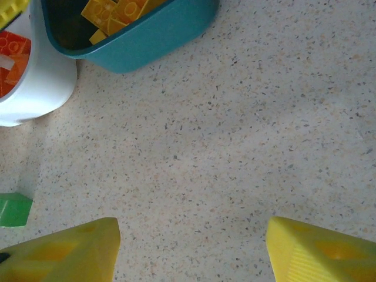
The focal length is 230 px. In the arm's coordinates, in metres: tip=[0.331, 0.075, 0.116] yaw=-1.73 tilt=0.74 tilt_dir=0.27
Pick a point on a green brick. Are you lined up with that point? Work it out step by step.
Green brick: pixel (13, 209)
Going straight down, the gripper lands at: (237, 208)
Gap right in the image ≈ -0.252 m
Gap up in the image ≈ -0.004 m
Image right, in the arm's axes = (cos(yaw), sin(yaw)) = (cos(-1.73), sin(-1.73)) = (-0.159, -0.987)
Image up, in the arm's axes = (-sin(yaw), cos(yaw)) = (0.987, -0.159)
Move = gap right * image right + gap up * image up = -0.252 * (-0.159, -0.987) + (-0.004) * (0.987, -0.159) = (0.036, 0.249) m
New position = tip + move = (0.331, 0.075) + (0.036, 0.249) = (0.367, 0.324) m
Length of the move = sqrt(0.036^2 + 0.249^2) = 0.252 m
Lined up (within 0.02 m)? 0.252 >= 0.02, so no
